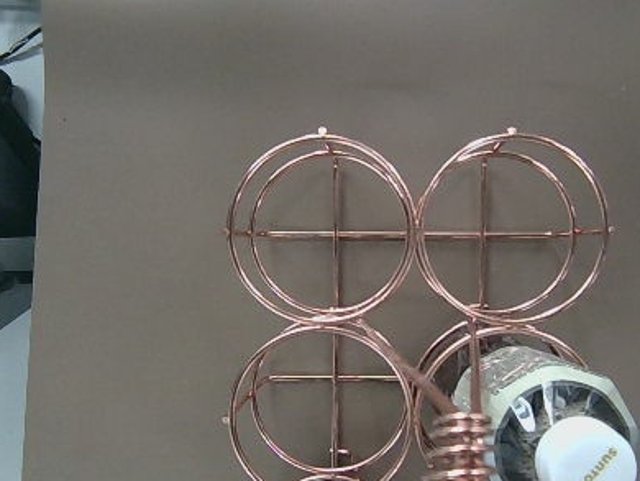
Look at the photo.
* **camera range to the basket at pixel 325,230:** 46.6 centimeters.
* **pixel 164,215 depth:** 47.3 centimeters.
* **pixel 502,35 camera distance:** 46.1 centimeters.
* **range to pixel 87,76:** 47.8 centimeters.
